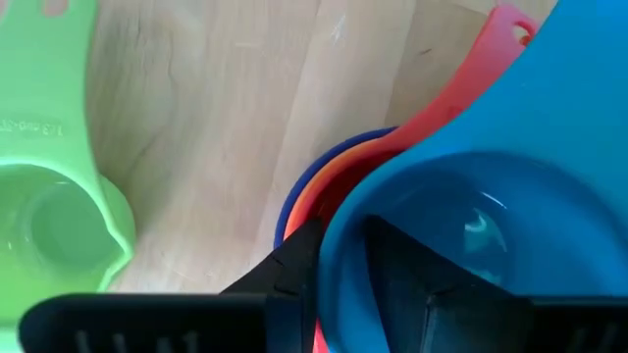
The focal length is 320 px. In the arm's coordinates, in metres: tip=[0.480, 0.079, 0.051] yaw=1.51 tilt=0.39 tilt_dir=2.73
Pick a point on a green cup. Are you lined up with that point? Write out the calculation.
Green cup: at (49, 186)
Spot straight below the gripper: (346, 235)
Offset right in the picture: about -0.127 m
Offset up in the picture: about 0.017 m
Picture right, in the arm's axes = (cos(yaw), sin(yaw)) = (cos(1.51), sin(1.51)) = (0.061, 0.998)
Picture up, in the arm's axes = (-sin(yaw), cos(yaw)) = (-0.998, 0.061)
Move = offset right * picture right + offset up * picture up = -0.127 * (0.061, 0.998) + 0.017 * (-0.998, 0.061) = (-0.025, -0.126) m
Target = tip + move = (0.480, 0.079) + (-0.025, -0.126) = (0.455, -0.047) m
Distance to move = sqrt((-0.025)^2 + (-0.126)^2) = 0.128 m
Lined up (within 0.02 m)? 0.128 >= 0.02, so no
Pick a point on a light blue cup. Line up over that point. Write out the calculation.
Light blue cup: at (491, 196)
Spot straight below the gripper: (346, 235)
Offset right in the picture: about 0.049 m
Offset up in the picture: about 0.013 m
Picture right, in the arm's axes = (cos(yaw), sin(yaw)) = (cos(1.51), sin(1.51)) = (0.061, 0.998)
Picture up, in the arm's axes = (-sin(yaw), cos(yaw)) = (-0.998, 0.061)
Move = offset right * picture right + offset up * picture up = 0.049 * (0.061, 0.998) + 0.013 * (-0.998, 0.061) = (-0.010, 0.050) m
Target = tip + move = (0.480, 0.079) + (-0.010, 0.050) = (0.470, 0.129) m
Distance to move = sqrt((-0.010)^2 + 0.050^2) = 0.051 m
Lined up already (within 0.02 m)? 0.051 >= 0.02, so no
